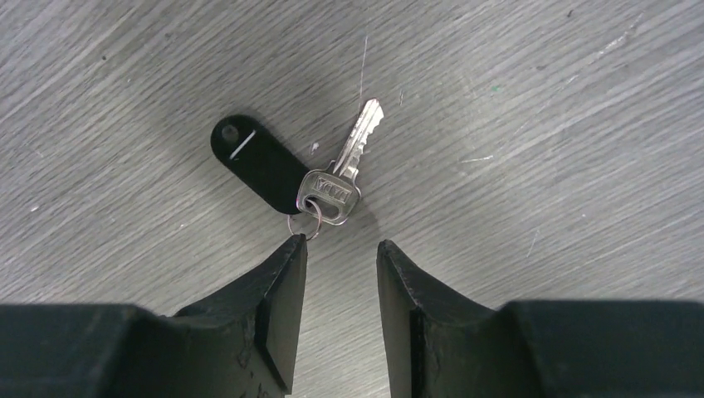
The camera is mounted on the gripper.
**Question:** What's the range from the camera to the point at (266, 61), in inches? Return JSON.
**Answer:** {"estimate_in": 5.2}

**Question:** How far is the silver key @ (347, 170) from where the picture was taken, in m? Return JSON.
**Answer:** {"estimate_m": 0.147}

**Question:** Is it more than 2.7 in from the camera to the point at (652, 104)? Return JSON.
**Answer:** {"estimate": true}

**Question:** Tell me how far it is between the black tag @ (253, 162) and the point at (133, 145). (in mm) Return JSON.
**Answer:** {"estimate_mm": 50}

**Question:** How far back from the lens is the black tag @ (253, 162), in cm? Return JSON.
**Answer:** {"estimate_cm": 14.3}

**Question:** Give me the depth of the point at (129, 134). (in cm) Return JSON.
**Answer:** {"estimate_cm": 14.3}

